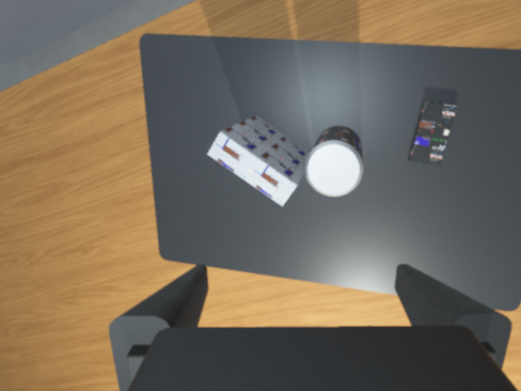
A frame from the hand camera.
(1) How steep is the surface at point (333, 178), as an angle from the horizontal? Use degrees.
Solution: 0 deg.
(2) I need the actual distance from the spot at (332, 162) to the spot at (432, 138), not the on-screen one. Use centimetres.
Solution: 16.8 centimeters.
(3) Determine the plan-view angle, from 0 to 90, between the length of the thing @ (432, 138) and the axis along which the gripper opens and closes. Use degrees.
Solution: 83 deg.
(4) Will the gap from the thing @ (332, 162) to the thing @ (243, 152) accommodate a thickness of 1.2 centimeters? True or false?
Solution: False.
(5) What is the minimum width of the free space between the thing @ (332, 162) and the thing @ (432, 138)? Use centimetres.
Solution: 6.7 centimeters.
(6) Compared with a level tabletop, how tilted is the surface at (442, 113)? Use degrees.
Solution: 0 deg.
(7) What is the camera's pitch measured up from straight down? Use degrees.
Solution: 25 deg.
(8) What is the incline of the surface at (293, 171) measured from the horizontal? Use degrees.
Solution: 90 deg.
